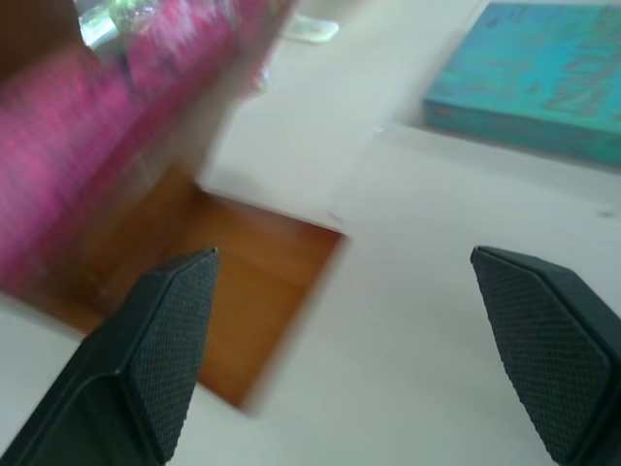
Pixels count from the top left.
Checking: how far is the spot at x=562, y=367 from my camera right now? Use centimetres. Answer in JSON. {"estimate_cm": 6.7}
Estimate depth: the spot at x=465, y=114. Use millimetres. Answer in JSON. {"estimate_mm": 347}
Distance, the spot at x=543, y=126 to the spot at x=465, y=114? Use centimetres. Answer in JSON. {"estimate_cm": 6.6}
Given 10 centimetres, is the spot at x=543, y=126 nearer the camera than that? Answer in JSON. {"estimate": false}
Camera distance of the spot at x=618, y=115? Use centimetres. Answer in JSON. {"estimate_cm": 29.3}
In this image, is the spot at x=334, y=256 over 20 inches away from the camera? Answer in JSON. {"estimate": false}
